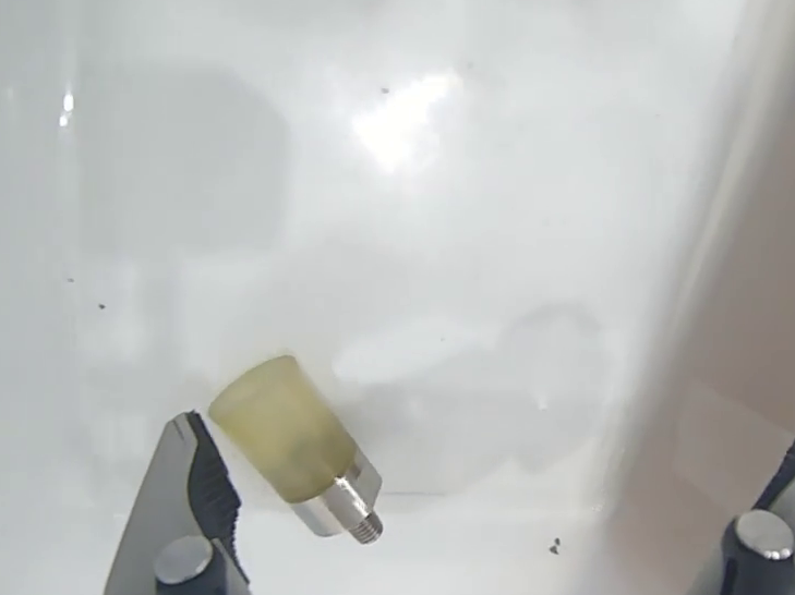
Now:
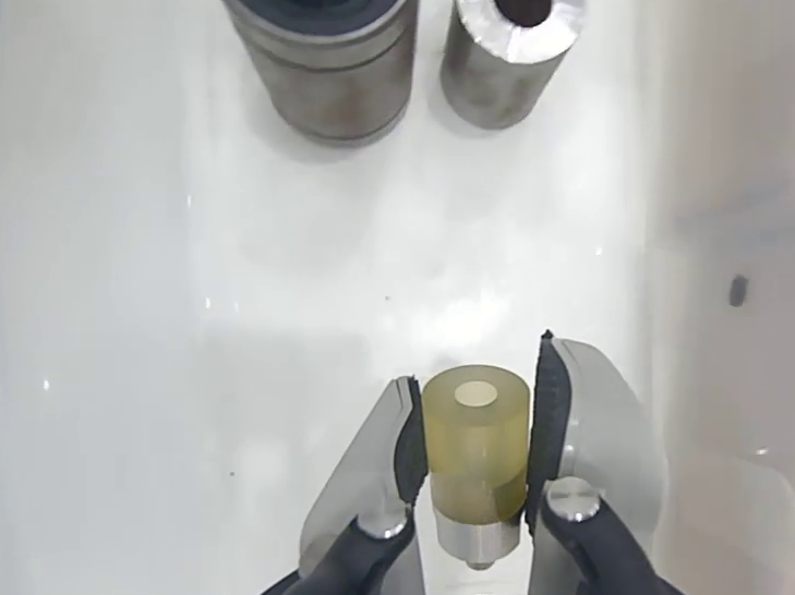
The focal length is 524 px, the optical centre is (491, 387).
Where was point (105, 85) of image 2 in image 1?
out of view
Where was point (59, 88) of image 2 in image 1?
out of view
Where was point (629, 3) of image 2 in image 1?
out of view
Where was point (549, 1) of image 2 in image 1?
out of view
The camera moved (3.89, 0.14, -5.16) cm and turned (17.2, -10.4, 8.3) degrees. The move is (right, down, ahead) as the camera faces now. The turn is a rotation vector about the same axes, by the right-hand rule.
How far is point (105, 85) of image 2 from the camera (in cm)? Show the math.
In image 1: out of view, so can't triangulate
Depth by eye ≈ 17.4 cm
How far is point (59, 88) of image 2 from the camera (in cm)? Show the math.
In image 1: out of view, so can't triangulate
Depth by eye ≈ 17.2 cm
